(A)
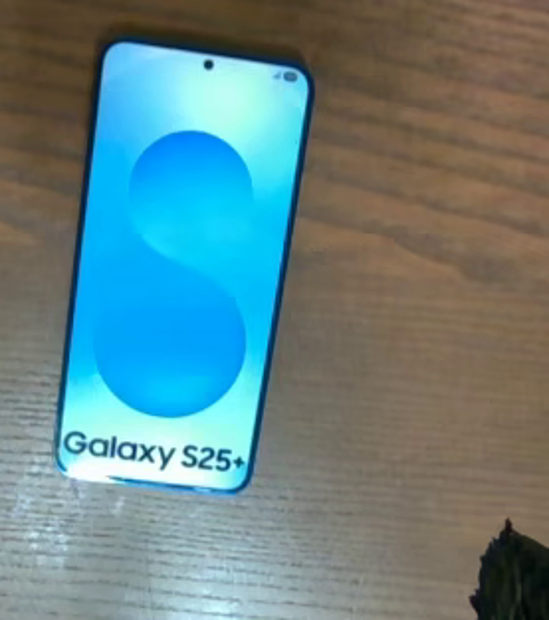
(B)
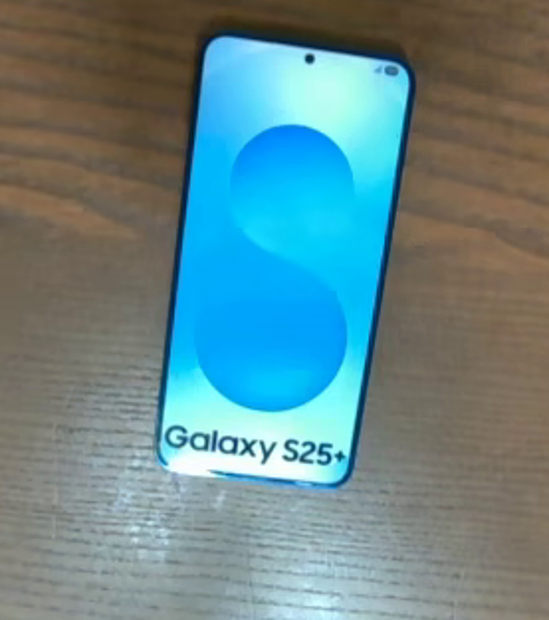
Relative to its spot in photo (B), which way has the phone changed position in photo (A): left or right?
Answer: left
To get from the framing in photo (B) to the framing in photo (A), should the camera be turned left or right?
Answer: right
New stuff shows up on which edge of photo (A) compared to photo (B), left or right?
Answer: right
